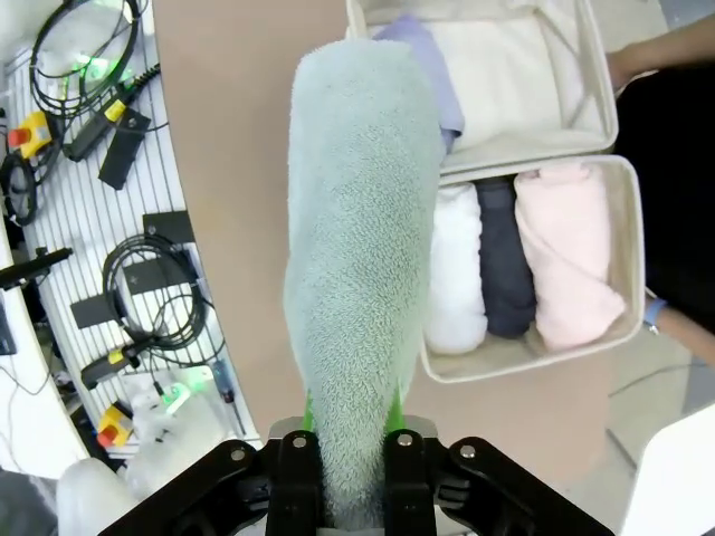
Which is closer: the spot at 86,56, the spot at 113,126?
the spot at 86,56

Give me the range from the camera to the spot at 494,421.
about 60.3 cm

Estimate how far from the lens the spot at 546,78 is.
about 46.2 cm

